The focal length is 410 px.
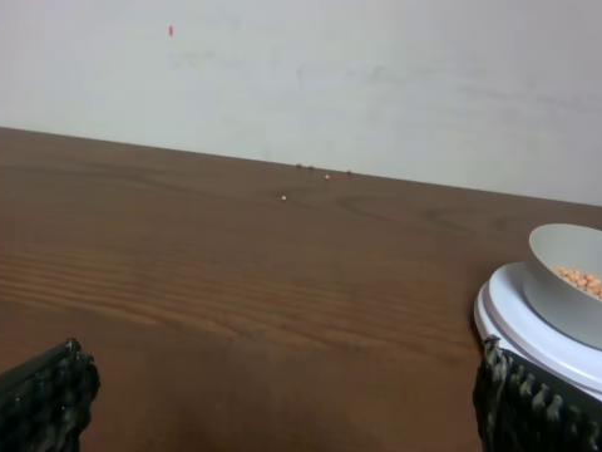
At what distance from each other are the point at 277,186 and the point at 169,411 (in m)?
0.34

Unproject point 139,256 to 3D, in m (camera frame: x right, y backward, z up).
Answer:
(-0.153, -0.380, -0.029)

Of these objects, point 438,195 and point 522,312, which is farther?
point 438,195

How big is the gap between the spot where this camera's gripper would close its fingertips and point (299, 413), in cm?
19.0

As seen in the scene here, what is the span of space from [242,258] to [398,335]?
16.2 cm

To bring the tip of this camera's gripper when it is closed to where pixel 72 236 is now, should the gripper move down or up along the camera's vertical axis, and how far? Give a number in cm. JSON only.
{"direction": "up", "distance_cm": 2.3}

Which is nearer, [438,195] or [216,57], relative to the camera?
[216,57]

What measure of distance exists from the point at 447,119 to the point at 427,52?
9.8 centimetres

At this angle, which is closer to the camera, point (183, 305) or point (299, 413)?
point (299, 413)

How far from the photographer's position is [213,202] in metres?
0.48

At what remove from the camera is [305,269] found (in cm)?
39.6

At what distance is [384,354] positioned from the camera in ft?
1.04

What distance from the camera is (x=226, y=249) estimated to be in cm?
40.8

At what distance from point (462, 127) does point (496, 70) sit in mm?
82

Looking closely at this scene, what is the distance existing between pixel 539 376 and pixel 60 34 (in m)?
0.65

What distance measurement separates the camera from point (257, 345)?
1.007ft

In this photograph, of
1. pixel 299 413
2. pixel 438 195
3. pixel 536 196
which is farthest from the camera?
pixel 536 196

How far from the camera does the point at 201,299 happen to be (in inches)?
13.44

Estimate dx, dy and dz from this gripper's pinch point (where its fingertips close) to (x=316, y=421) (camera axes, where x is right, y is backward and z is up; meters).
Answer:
(0.014, -0.166, -0.091)

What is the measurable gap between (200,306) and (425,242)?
263mm

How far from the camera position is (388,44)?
1.734 ft

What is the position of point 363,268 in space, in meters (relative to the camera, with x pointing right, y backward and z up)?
(0.061, -0.409, -0.042)

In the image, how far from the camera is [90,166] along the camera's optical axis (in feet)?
1.73

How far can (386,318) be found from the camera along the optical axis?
35.1cm

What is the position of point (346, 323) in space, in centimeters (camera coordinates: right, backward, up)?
(3.8, -34.0, -8.1)

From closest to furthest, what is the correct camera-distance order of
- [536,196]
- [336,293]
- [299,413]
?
[299,413], [336,293], [536,196]

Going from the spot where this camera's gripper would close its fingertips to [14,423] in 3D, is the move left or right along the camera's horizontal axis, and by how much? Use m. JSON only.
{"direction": "left", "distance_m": 0.047}
